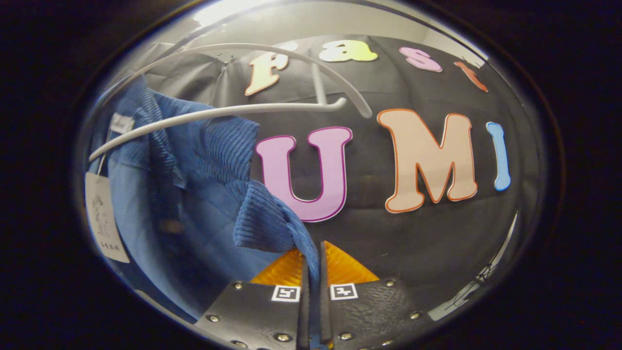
(1) Guess how far pixel column 339, row 137 is from the lens.
Solution: 37.6 cm.
(2) Let me know the depth of pixel column 331, row 164.
Solution: Looks like 38.5 cm.
(3) I want to know how far pixel column 203, row 96 is from the camera.
Solution: About 57.6 cm from the camera.
(4) camera to pixel column 317, row 178 distance pls
Solution: 39.9 cm.
(5) Estimate the distance from the camera to pixel column 345, row 103.
Solution: It's about 38.3 cm away.
(6) Is pixel column 385, row 156 less than 55 cm out from the lens? Answer yes or no.
Solution: yes
(7) what depth is pixel column 427, row 135 at
Solution: Its depth is about 30.2 cm.
(8) How far from pixel column 317, row 178 is pixel column 203, row 96?
Solution: Around 82.2 cm.
